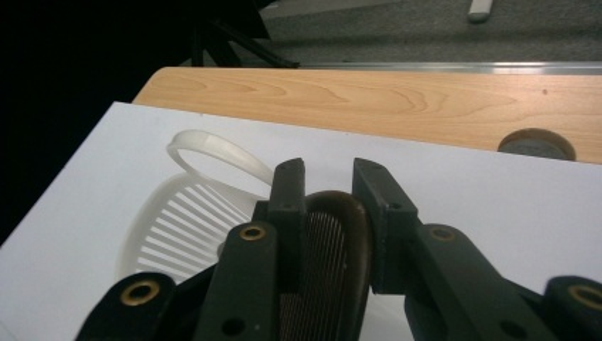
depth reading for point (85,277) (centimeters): 32
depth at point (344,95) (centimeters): 34
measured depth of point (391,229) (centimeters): 8
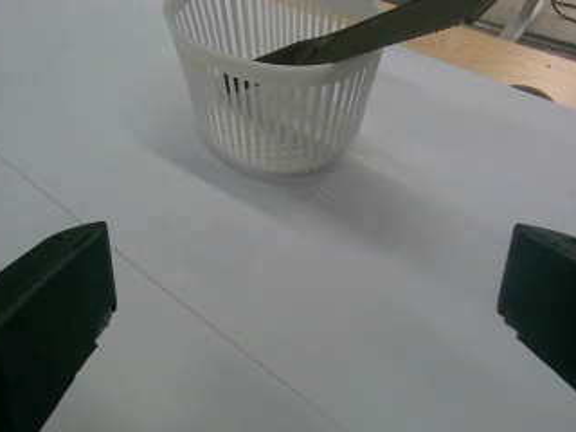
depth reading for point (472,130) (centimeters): 30
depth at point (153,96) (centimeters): 33
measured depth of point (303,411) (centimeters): 20
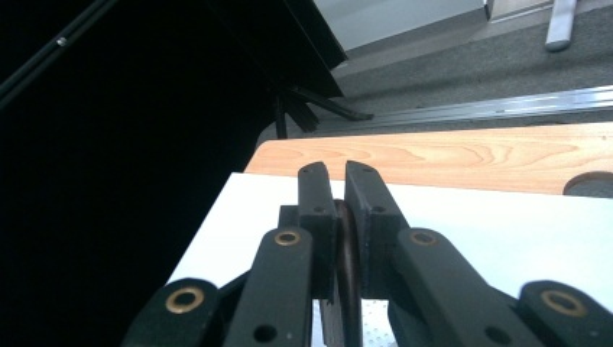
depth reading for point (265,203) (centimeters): 52
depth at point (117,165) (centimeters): 103
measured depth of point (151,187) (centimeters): 111
